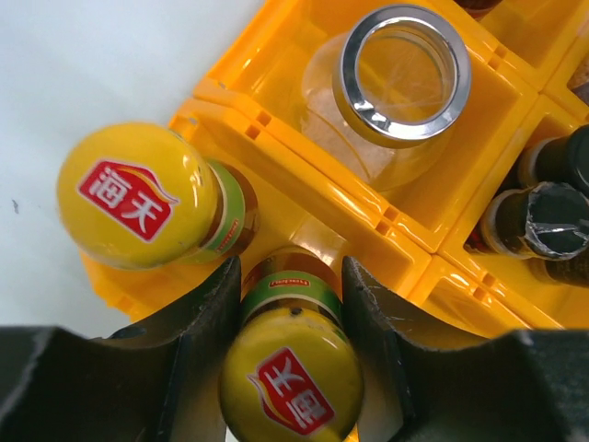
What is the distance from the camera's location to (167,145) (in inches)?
3.21

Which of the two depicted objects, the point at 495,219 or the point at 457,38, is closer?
the point at 457,38

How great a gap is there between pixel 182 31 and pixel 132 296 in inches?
7.94

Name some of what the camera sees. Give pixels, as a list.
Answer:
- slim sauce bottle (293,382)

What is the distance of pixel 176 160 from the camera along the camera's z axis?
0.081 meters

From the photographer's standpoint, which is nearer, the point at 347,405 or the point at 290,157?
the point at 347,405

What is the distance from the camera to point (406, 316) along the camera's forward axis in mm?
87

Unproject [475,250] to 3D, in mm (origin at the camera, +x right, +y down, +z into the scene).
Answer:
(118, 23, 238)

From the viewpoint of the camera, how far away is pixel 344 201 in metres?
0.202

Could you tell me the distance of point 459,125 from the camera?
9.83 inches

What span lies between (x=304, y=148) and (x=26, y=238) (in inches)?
8.26

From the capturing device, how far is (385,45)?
18.1 centimetres

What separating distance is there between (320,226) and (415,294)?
0.094 meters

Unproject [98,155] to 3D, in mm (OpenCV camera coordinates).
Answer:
(-43, -13, 77)

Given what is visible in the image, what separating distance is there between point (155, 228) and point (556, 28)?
281mm

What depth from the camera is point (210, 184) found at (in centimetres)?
8.9

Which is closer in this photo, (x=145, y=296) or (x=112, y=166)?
(x=112, y=166)

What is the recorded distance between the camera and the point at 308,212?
27.3 centimetres
